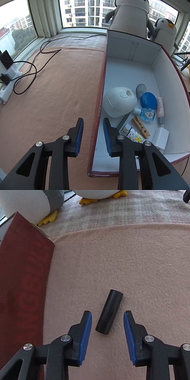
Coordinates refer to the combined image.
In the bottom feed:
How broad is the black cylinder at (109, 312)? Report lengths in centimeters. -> 1.7 cm
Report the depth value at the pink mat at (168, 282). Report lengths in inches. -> 5.6 in
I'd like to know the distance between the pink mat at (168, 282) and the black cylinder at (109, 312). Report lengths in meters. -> 0.080 m
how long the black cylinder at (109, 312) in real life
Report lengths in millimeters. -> 52 mm
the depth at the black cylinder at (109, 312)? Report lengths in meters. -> 0.140 m
